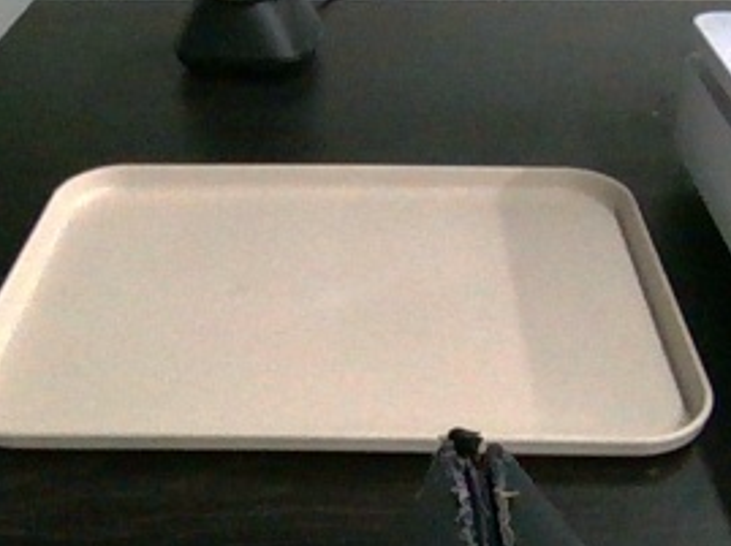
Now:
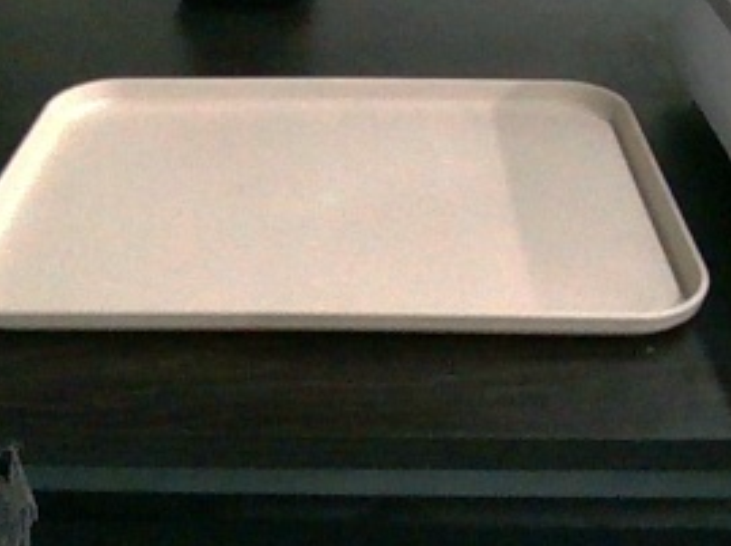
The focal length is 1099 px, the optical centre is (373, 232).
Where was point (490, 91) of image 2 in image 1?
[494, 178]
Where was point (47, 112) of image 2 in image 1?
[53, 203]
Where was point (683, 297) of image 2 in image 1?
[687, 416]
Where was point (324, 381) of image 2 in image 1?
[331, 506]
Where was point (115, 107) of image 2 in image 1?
[120, 198]
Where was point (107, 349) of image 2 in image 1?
[116, 469]
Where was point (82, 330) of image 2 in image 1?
[91, 447]
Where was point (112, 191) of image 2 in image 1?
[119, 290]
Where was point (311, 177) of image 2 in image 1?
[316, 275]
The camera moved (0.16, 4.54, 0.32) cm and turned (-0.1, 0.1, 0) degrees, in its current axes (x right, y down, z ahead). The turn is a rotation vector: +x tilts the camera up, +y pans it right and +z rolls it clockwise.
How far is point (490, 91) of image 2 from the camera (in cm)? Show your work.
Same point in image 1: (494, 178)
Lens distortion: small
With the camera's turn undone = (494, 178) rotated by (0.1, -0.1, 0) degrees = (492, 176)
Disparity in y = 176 - 91 = 85 px
Pixels from centre = 176 - 232 = -56 px
Depth = (focal length · move down - pixels from centre · move ahead) / disparity = (1099 · 4.54 - (-56) · 0.32) / 85 = (4989.46 - (-17.92)) / 85 = 5007.38 / 85 = 58.9 cm
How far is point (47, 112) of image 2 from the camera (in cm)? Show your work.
Same point in image 1: (53, 203)
Lens distortion: small
With the camera's turn undone = (53, 203) rotated by (0.1, -0.1, 0) degrees = (51, 201)
Disparity in y = 201 - 112 = 89 px
Pixels from centre = 201 - 232 = -31 px
Depth = (focal length · move down - pixels from centre · move ahead) / disparity = (1099 · 4.54 - (-31) · 0.32) / 89 = (4989.46 - (-9.92)) / 89 = 4999.38 / 89 = 56.2 cm
